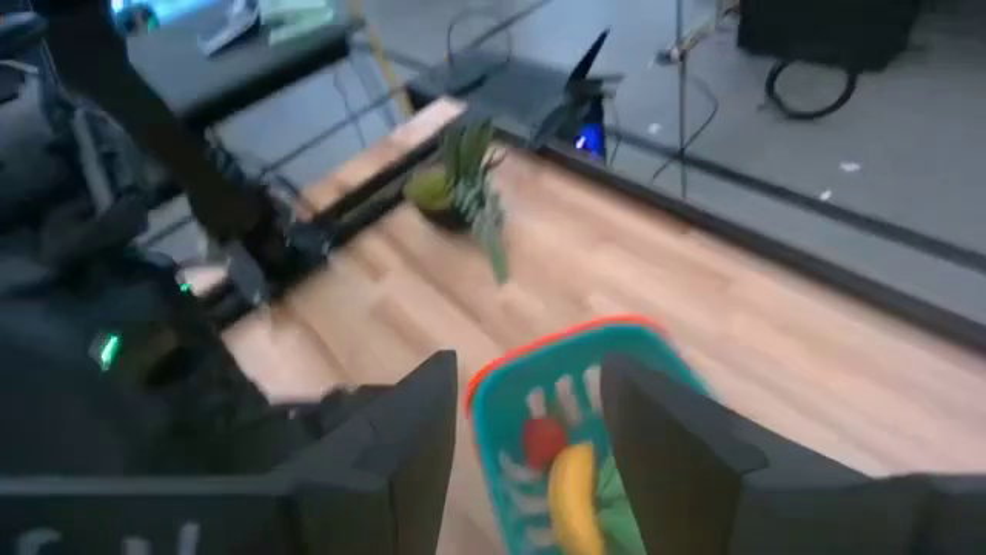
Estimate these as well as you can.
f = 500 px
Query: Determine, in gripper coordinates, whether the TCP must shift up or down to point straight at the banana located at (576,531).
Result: down
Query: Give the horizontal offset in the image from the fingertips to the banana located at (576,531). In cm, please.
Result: right by 5.3 cm
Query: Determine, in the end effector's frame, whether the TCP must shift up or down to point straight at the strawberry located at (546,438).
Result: down
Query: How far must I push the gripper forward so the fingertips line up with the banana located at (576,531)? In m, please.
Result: ~0.179 m
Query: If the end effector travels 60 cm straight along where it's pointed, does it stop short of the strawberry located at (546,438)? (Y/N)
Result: N
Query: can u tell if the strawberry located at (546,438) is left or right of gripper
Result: right
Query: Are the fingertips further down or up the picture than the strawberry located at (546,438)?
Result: up
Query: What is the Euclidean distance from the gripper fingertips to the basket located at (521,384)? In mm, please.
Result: ~314 mm
